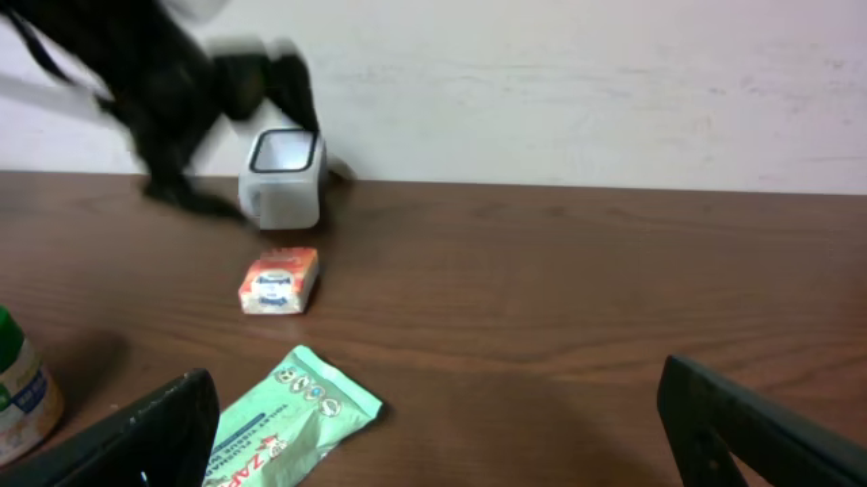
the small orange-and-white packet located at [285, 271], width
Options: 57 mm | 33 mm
57 mm

